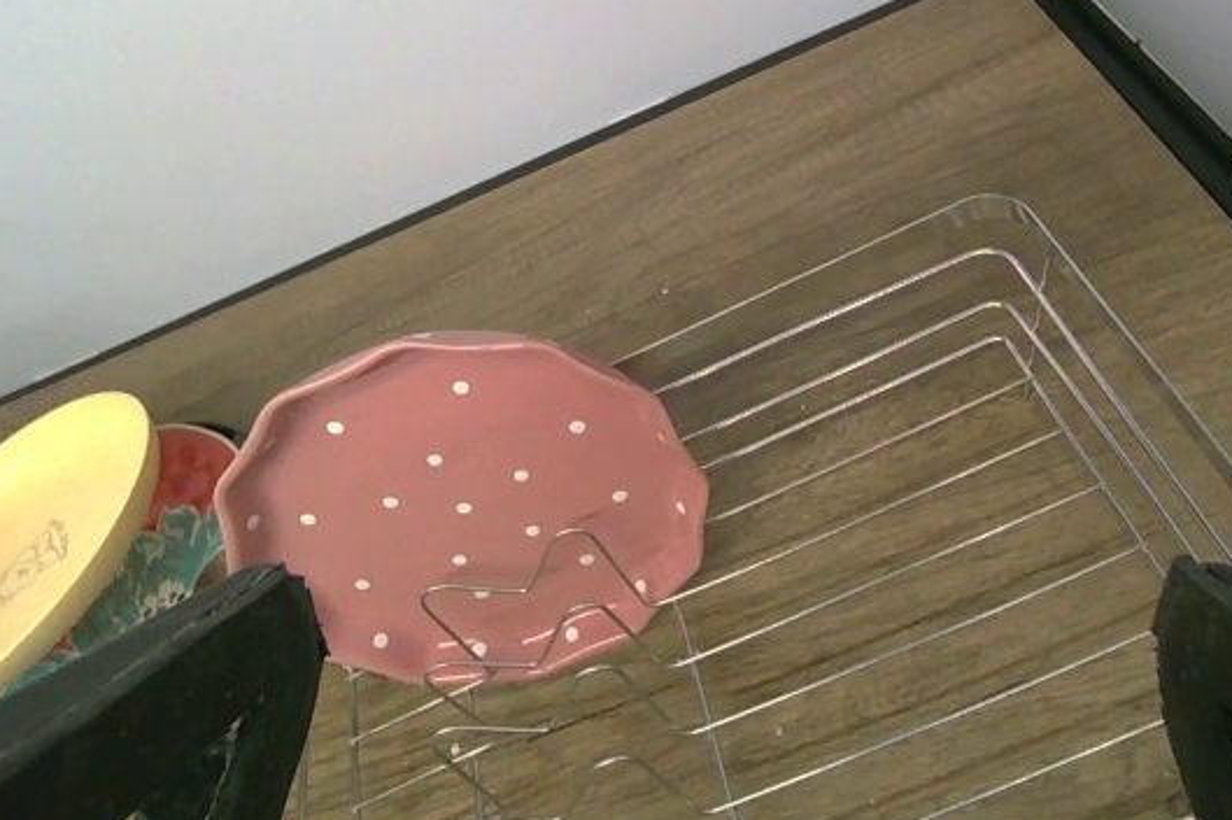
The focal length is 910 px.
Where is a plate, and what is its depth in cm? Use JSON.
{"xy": [427, 476], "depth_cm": 36.9}
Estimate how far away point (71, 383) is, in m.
0.720
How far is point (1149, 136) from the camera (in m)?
0.517
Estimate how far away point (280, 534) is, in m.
0.367
